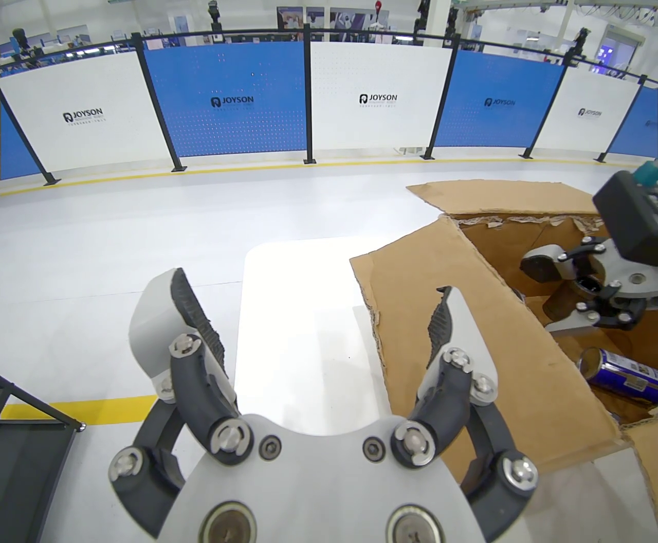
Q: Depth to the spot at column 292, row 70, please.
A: 221.1 cm
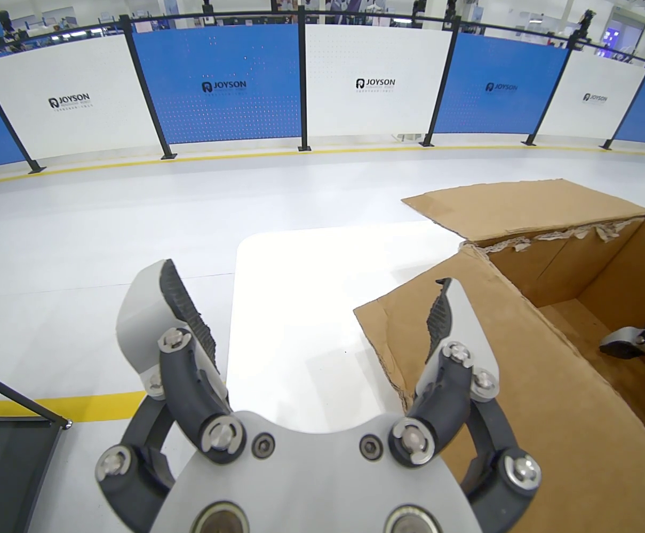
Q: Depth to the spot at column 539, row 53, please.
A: 255.9 cm
